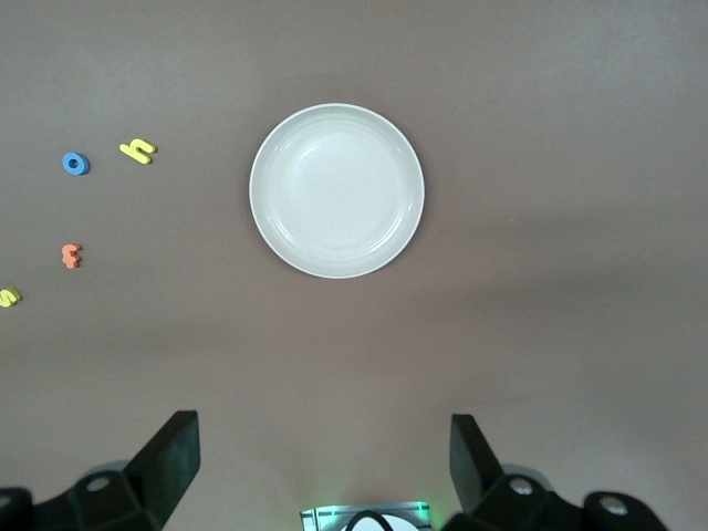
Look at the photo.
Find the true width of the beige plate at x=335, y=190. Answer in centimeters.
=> 20.1 centimeters
